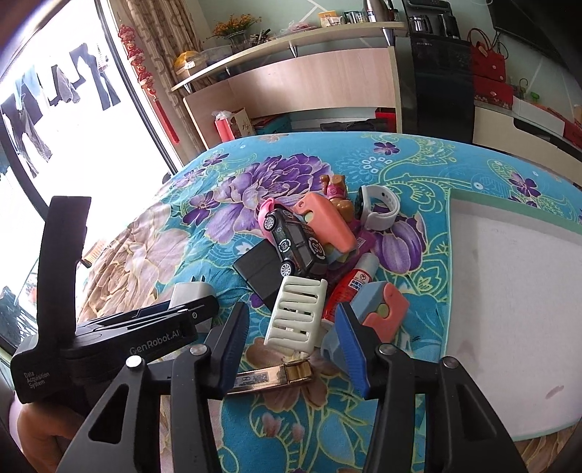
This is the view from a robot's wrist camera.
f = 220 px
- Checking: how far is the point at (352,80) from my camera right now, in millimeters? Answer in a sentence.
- In this image, the depth of the point at (352,80) is roughly 1013 millimeters.
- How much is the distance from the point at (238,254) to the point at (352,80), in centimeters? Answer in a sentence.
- Between the point at (238,254) and the point at (352,80), the distance is 134.8 centimeters.
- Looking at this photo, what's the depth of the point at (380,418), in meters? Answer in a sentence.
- The point at (380,418) appears at a camera distance of 0.043 meters.
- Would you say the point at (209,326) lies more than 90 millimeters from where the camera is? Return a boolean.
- True
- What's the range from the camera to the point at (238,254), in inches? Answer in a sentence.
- Along the camera's viewing axis, the point at (238,254) is 9.5 inches out.
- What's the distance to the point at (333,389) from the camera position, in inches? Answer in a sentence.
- Relative to the camera, the point at (333,389) sits at a depth of 5.2 inches.
